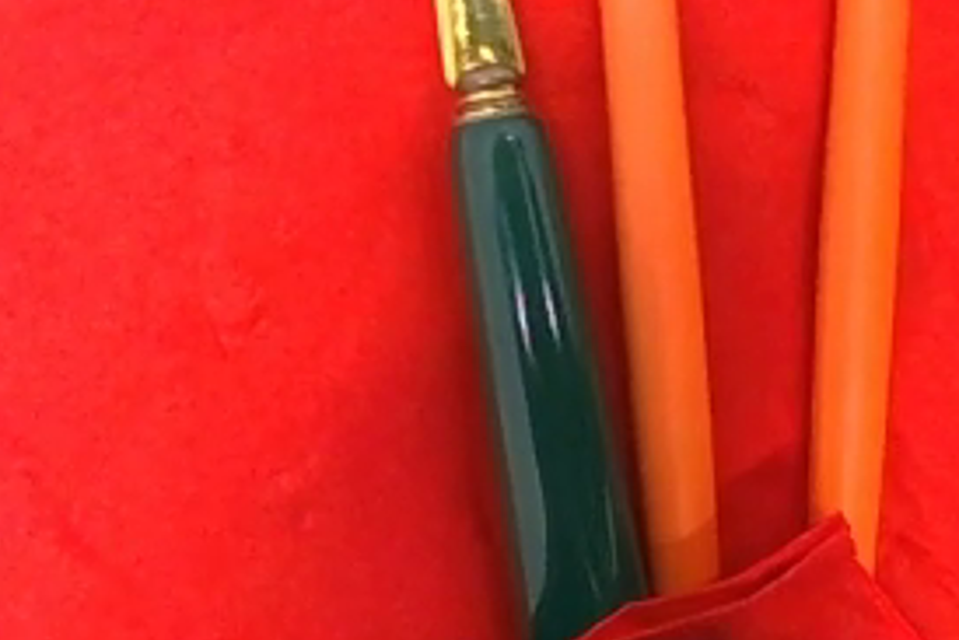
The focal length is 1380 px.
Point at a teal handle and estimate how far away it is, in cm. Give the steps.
Location: (572, 529)
Edge pixels: (498, 115), (590, 628)
Size in pixels = √((590 − 498)² + (628 − 115)²) = 521 px
Real size ≈ 5.3 cm
Distance = focal length × real size / size in pixels = 1380 × 5.3 / 521 = 14.0 cm
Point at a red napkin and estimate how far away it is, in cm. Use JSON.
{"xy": [5, 379], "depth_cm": 14.0}
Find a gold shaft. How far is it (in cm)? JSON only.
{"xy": [481, 47], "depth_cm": 13.7}
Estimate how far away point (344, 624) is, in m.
0.151
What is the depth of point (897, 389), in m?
0.155
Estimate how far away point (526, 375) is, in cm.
14.1
